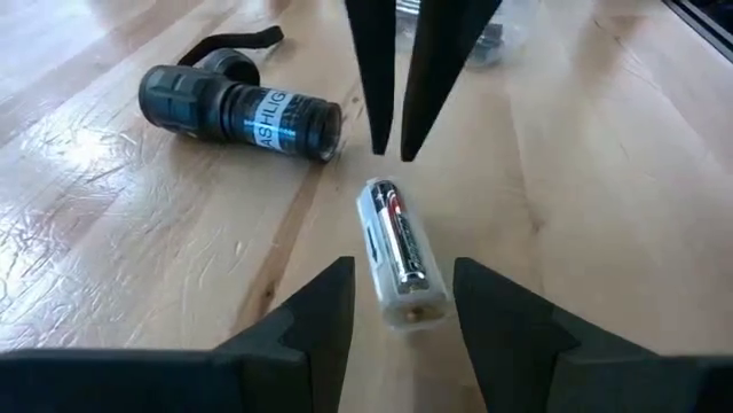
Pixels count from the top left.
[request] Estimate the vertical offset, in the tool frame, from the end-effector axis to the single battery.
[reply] 0.7 cm up
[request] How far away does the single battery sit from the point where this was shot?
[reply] 11.9 cm
